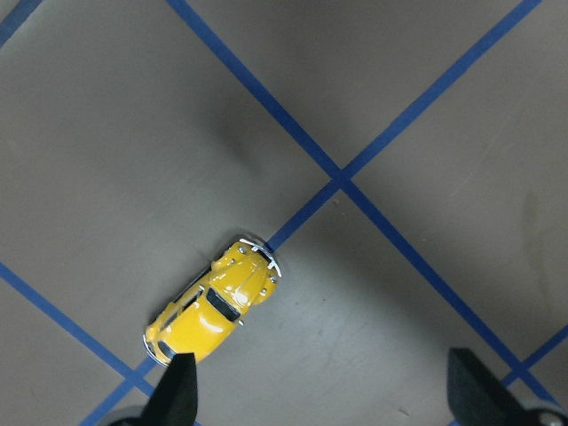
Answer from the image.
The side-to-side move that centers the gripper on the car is 2.9 in to the left.
